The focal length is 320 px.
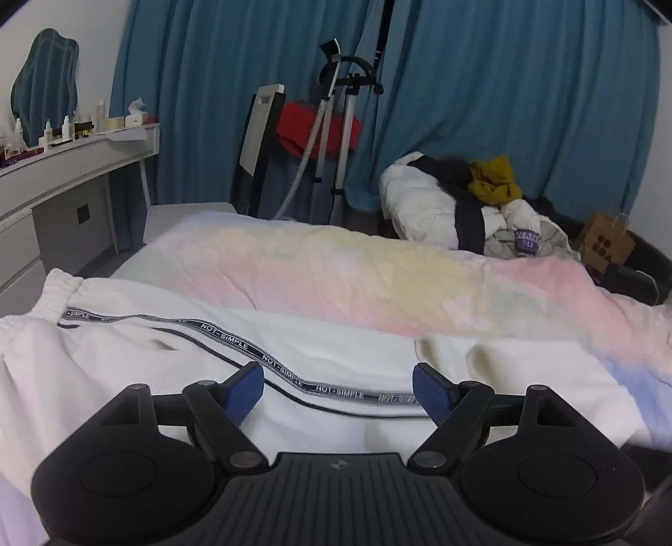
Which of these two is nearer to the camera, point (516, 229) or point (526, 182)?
point (516, 229)

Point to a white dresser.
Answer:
[61,176]

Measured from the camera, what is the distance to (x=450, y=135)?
1.397 metres

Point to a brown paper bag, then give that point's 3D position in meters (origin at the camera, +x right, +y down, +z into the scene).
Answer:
(605,243), at (1.446, -0.188, 1.242)

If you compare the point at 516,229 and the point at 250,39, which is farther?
the point at 250,39

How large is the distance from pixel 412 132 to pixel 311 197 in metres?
0.594

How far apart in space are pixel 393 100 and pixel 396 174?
44.9 cm

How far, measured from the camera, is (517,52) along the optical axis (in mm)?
1125

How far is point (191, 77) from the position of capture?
1.301 metres

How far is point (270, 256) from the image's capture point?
0.475m

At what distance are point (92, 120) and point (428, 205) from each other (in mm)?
1645

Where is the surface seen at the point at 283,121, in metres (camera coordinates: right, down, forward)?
(-0.236, -0.687, 1.309)

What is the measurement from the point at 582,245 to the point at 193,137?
2.174 metres

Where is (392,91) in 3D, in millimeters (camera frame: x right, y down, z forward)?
(268, -879, 1333)

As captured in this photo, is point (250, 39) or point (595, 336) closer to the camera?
point (595, 336)

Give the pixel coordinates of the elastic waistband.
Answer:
[53,290]

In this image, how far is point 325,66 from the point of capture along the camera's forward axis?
1218mm

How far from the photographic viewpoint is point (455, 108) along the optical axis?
4.361 feet

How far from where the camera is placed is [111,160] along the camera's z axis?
3.375 ft

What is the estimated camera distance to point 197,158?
151.9cm

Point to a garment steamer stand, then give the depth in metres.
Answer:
[345, 138], 1.243 metres

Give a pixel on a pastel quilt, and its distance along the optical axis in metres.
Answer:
(378,273), 0.509 metres
